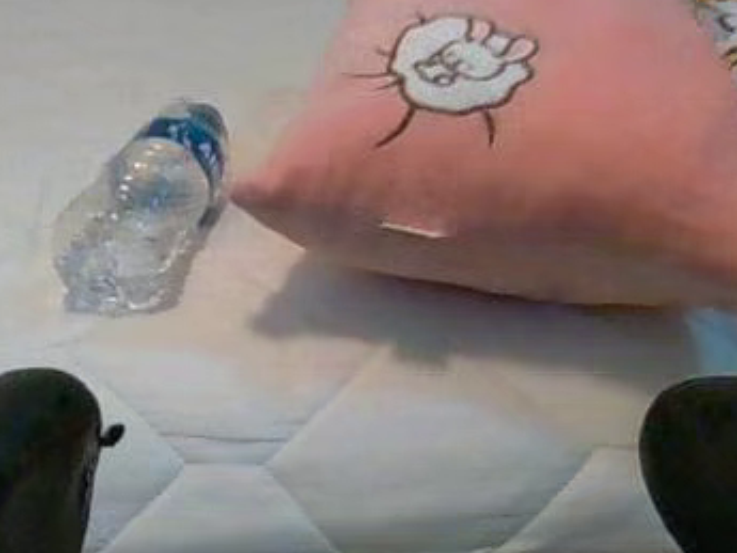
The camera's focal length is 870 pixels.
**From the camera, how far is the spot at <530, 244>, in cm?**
38.8 centimeters

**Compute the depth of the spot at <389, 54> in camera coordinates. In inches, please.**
16.9 inches

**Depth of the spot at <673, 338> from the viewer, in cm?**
45.1 centimeters

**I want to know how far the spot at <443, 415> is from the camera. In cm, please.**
40.2 centimeters

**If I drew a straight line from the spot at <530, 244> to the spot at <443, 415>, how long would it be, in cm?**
8.7 centimeters

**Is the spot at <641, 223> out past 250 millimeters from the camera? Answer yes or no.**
yes

